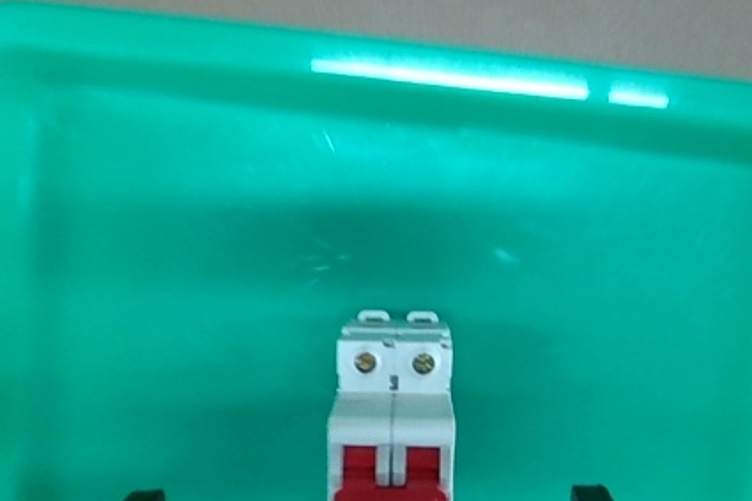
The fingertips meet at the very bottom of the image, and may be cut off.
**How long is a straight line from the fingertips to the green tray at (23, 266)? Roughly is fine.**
17 cm

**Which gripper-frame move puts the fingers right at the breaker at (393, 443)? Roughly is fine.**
right: 1 cm, up: 0 cm, forward: 3 cm

